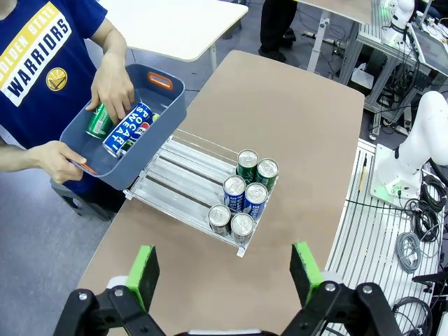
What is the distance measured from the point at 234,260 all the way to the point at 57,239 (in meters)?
1.560

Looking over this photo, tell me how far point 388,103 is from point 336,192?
5.407ft

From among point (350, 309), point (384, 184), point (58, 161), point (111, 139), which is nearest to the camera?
point (350, 309)

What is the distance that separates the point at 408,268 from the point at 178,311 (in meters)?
0.791

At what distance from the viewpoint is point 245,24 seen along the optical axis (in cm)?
264.0

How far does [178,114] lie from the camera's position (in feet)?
1.761

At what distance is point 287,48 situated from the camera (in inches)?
94.07

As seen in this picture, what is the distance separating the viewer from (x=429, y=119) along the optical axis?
1.823 ft

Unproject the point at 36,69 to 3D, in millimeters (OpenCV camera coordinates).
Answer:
(-449, -237, 445)

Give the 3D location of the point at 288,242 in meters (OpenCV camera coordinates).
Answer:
(0.170, 0.196, 0.645)

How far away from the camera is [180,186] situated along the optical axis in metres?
0.720

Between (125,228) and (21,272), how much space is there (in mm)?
1595

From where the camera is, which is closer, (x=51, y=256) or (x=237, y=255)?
(x=237, y=255)

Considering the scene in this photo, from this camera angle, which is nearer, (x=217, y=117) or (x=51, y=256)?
(x=217, y=117)

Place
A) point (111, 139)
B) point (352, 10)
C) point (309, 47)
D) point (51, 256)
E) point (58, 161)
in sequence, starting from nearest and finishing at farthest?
point (58, 161), point (111, 139), point (352, 10), point (51, 256), point (309, 47)

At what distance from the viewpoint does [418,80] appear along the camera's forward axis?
138.1 centimetres

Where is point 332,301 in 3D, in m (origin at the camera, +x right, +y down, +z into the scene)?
(0.044, 0.054, 0.086)

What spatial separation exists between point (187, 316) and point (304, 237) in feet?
1.230

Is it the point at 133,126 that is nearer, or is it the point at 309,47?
the point at 133,126

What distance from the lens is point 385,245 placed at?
747mm

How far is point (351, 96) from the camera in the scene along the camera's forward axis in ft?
2.906

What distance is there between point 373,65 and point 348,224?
1.823 meters

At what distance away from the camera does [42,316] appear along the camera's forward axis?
122.7 centimetres
